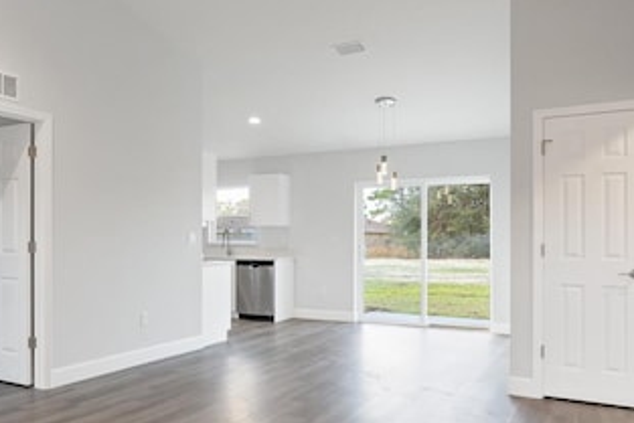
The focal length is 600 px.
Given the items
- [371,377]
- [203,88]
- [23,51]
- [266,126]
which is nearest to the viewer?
[23,51]

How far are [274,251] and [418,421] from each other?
19.1 ft

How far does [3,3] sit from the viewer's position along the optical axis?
4.00 meters

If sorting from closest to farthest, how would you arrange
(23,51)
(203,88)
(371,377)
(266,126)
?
(23,51)
(371,377)
(203,88)
(266,126)

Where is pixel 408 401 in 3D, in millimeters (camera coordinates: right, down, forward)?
(617, 1363, 4368)

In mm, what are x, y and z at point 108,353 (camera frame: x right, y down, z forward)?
(-1783, 1208, 4813)

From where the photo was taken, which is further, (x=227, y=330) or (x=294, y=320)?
(x=294, y=320)

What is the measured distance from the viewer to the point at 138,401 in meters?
4.01

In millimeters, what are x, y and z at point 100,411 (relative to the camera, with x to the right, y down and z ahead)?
(-1446, 1337, 3733)

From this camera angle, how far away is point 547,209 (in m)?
4.65

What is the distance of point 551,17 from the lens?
469 cm

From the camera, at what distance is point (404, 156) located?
895 cm

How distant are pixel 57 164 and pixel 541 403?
394cm

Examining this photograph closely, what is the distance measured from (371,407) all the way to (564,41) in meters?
2.90

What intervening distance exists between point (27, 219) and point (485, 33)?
4220 millimetres

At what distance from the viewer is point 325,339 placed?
716cm

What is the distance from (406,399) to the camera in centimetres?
442

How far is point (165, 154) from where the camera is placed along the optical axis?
559 cm

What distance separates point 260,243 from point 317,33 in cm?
470

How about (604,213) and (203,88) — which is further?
(203,88)

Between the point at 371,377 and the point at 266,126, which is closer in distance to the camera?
the point at 371,377

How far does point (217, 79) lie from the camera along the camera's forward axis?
21.9 ft

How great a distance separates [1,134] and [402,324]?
5893mm
